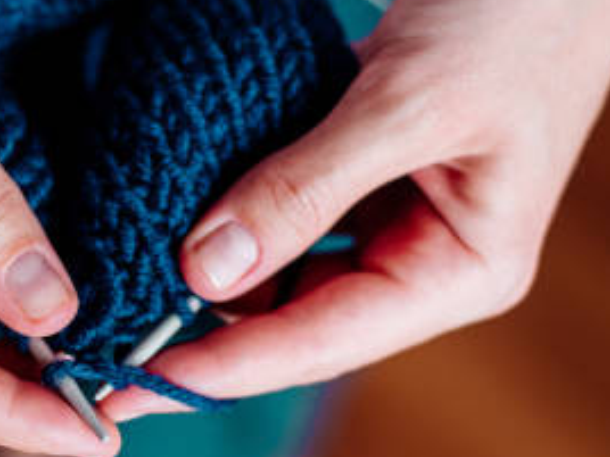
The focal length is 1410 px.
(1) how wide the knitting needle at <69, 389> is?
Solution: roughly 0.5 cm
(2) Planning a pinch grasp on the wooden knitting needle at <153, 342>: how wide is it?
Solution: It measures about 0.6 cm.
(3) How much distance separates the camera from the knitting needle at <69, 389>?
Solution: The camera is 37.1 cm from the knitting needle at <69, 389>.
